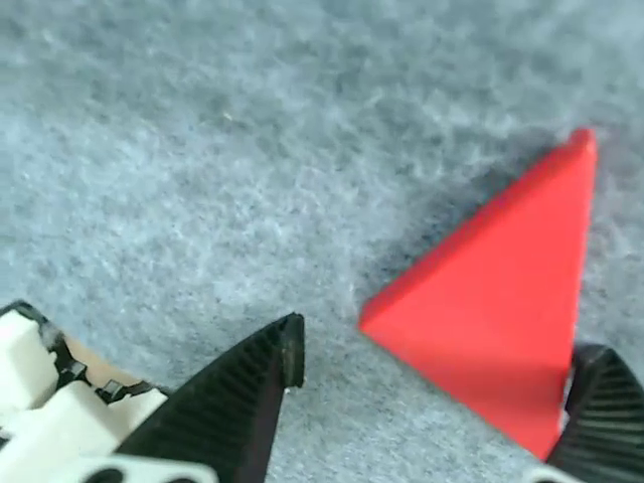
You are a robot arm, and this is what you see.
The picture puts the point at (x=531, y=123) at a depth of 0.091m.
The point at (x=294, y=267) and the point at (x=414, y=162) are 0.043m apart.
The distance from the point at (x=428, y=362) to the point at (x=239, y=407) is 0.054m.
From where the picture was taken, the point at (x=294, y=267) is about 0.122m away.
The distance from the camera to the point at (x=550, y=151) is 0.093m.
